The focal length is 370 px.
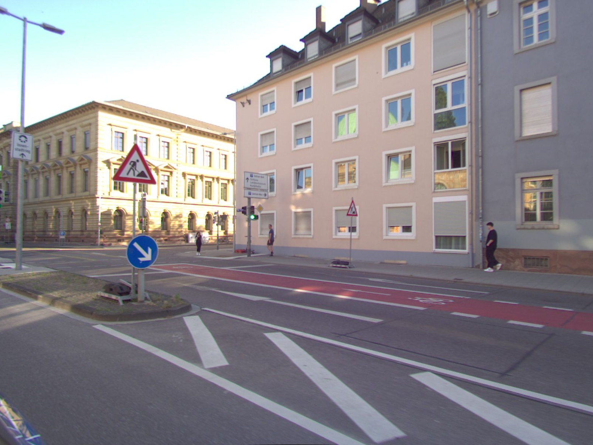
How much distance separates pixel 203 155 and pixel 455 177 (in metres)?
45.2

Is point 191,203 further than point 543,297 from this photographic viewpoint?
Yes

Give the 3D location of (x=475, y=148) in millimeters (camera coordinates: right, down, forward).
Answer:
(7590, -3040, 15659)

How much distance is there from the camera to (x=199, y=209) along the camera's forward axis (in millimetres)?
54583

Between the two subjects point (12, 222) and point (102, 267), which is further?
point (12, 222)

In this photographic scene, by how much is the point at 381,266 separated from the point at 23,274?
13.2 meters

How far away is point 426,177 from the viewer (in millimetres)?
17125

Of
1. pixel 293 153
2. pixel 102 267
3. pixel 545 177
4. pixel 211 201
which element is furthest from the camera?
pixel 211 201

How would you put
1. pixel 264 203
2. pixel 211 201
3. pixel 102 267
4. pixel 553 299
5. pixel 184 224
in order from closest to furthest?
pixel 553 299, pixel 102 267, pixel 264 203, pixel 184 224, pixel 211 201

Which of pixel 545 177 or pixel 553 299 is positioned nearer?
pixel 553 299

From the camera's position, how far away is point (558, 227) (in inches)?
535

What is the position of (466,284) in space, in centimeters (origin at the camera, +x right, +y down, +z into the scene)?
(530, 187, 1157)

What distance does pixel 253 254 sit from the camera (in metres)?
24.0

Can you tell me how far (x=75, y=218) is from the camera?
151 feet

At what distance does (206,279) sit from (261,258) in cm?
988

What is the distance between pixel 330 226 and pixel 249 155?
868 cm

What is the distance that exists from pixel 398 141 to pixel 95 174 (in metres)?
38.7

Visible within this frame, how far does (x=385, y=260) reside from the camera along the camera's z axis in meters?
18.5

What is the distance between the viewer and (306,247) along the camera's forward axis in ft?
72.8

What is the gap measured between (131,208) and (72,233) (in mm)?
7847

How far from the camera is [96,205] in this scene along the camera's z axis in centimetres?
4319

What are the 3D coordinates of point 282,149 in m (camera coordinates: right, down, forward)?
(-0.86, -4.54, 23.66)

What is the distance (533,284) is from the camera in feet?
36.0
